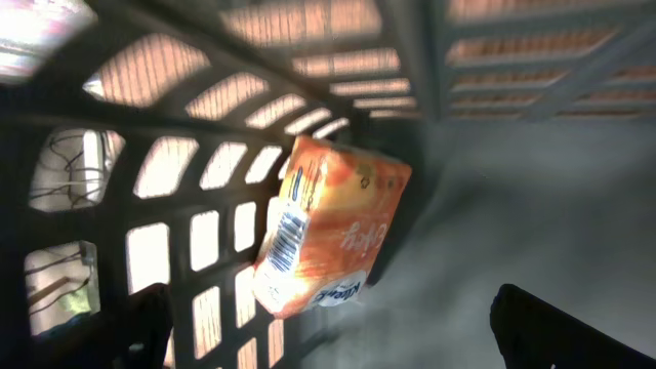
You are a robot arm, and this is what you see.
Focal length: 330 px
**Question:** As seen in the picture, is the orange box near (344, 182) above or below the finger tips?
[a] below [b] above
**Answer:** [b] above

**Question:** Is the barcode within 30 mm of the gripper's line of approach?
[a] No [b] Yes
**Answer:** [b] Yes

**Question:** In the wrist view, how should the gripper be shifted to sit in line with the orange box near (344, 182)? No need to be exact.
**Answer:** Right 6 mm and up 18 mm.

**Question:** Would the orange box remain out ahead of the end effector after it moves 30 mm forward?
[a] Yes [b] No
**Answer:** [a] Yes

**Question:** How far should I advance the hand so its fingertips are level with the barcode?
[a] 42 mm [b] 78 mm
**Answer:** [a] 42 mm

